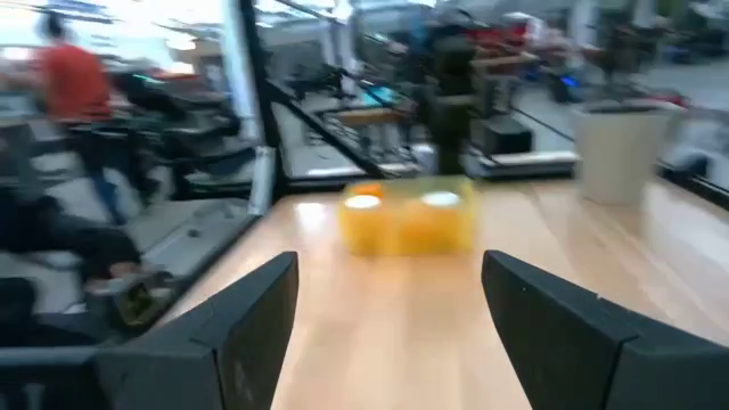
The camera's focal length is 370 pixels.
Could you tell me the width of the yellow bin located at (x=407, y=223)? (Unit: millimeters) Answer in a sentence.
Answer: The width of the yellow bin located at (x=407, y=223) is 176 millimeters.
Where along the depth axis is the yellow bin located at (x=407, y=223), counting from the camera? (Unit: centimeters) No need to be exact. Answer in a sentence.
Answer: Seen from the camera, the yellow bin located at (x=407, y=223) lies at a depth of 48 centimeters.
